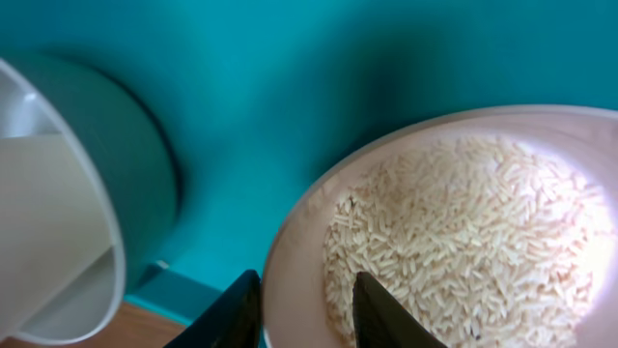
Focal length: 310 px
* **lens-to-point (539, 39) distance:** 9 centimeters
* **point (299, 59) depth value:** 11 centimeters
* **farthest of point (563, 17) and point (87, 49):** point (87, 49)
